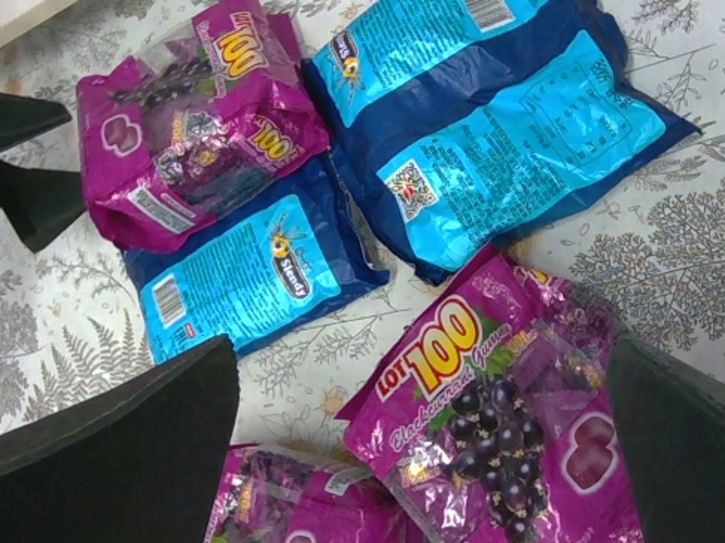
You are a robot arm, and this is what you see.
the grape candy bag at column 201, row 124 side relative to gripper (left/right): left
